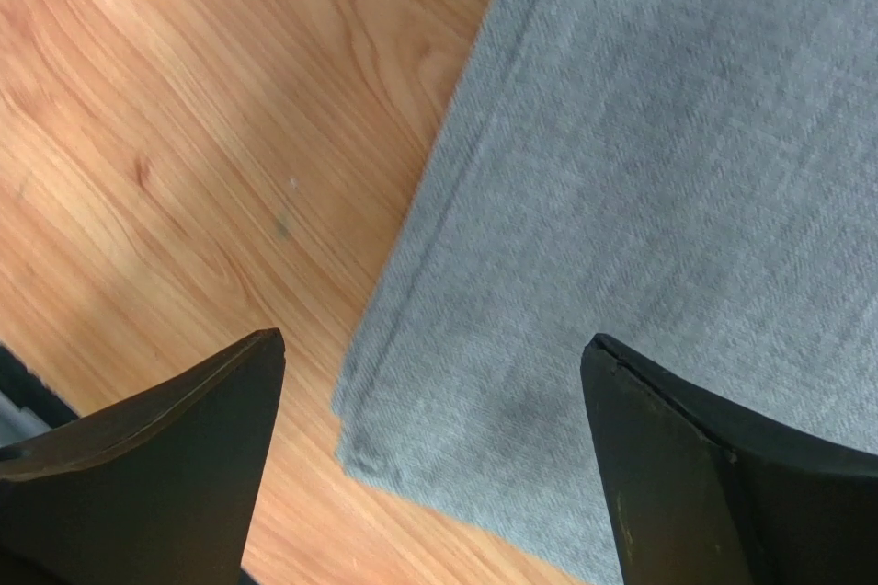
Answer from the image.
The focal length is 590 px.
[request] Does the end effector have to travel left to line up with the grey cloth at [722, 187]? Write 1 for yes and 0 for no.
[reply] 0
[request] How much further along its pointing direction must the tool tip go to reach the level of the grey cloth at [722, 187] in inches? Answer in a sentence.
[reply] Ignoring sideways offset, the grey cloth at [722, 187] is ahead of the fingertips along the gripper's axis by 1.0 inches.
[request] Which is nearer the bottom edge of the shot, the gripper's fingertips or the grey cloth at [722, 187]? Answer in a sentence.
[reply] The gripper's fingertips are closer to the bottom edge than the grey cloth at [722, 187].
